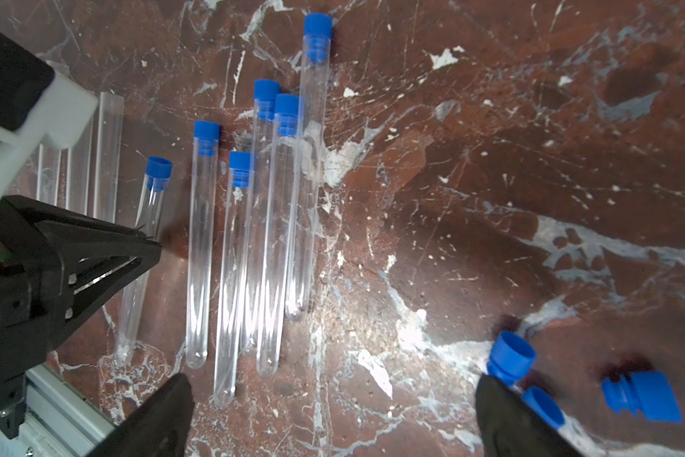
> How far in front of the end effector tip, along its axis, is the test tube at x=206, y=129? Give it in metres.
0.140 m
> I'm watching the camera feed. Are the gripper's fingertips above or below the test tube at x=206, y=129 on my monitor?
below
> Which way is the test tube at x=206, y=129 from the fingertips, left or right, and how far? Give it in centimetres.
8.2 cm to the left
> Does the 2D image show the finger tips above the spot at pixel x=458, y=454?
yes
